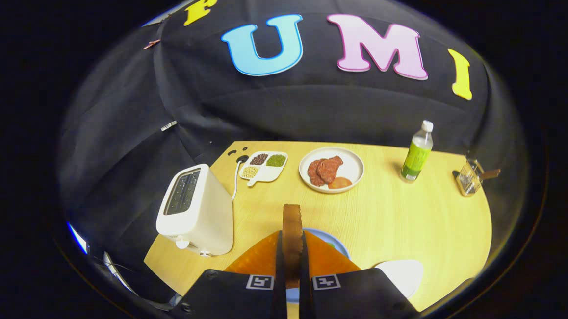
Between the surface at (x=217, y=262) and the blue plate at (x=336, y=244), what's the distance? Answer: I get 29.9 centimeters.
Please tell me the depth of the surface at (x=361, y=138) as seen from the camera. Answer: Around 61.4 centimeters.
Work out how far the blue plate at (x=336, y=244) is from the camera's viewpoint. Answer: 28.1 centimeters.
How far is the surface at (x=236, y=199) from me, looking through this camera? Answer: 47.0 centimeters.
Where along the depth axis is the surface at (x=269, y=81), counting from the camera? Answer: Maybe 56.2 centimeters.
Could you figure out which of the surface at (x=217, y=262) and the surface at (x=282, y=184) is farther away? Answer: My answer is the surface at (x=282, y=184).
